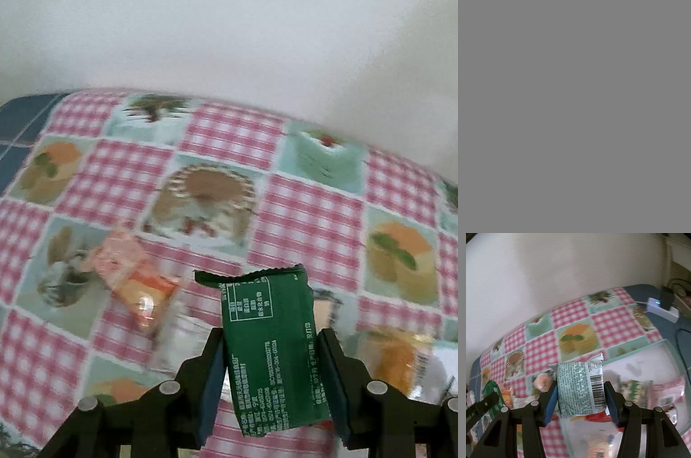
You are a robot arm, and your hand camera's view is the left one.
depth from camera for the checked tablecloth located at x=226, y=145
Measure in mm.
346mm
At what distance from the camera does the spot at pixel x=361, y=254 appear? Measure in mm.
287mm
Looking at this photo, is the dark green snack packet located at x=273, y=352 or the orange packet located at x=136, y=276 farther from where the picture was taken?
the orange packet
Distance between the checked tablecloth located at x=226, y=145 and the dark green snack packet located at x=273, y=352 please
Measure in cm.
28.9cm
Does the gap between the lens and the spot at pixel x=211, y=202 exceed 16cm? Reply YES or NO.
YES
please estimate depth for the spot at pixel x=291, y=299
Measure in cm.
11.2cm
